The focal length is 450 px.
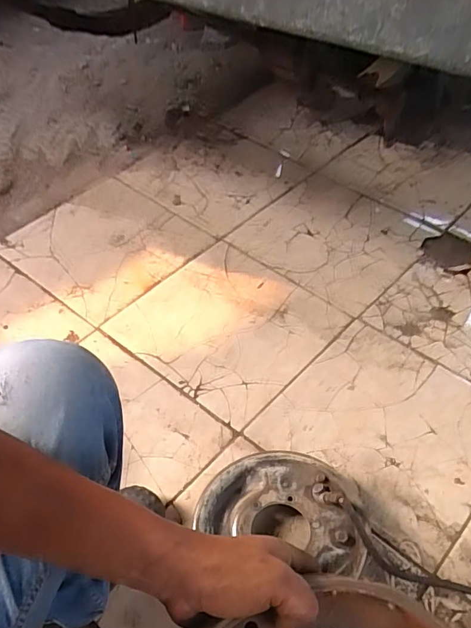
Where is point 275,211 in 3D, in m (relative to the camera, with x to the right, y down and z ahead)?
(0.102, -0.232, 1.329)

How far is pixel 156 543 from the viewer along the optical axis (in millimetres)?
254

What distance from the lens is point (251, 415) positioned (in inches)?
34.00

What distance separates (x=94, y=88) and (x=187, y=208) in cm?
68.5

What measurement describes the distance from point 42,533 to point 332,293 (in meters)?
0.937

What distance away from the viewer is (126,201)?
1.331 m

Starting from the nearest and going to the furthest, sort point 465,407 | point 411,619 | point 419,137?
1. point 411,619
2. point 465,407
3. point 419,137

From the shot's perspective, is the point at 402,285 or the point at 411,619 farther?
the point at 402,285

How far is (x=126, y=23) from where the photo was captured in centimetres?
127.6

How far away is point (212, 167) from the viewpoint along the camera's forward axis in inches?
56.65

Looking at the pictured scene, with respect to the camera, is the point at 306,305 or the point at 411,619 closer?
the point at 411,619

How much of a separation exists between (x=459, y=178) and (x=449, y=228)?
0.615 feet

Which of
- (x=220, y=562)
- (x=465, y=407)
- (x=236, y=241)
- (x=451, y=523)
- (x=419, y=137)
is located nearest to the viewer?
(x=220, y=562)

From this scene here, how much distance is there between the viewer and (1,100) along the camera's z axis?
159.0 centimetres

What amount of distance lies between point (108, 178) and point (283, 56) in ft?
2.388

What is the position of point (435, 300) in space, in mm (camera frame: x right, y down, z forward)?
(453, -3, 1097)

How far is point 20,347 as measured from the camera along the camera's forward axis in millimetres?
373

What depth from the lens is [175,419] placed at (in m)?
0.849

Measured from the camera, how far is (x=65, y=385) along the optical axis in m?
0.352

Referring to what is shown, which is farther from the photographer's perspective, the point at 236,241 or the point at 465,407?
the point at 236,241

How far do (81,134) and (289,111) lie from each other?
24.41 inches

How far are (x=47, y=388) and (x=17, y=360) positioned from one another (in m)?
0.036

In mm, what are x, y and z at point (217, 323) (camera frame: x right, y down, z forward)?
(-42, 44, 1034)
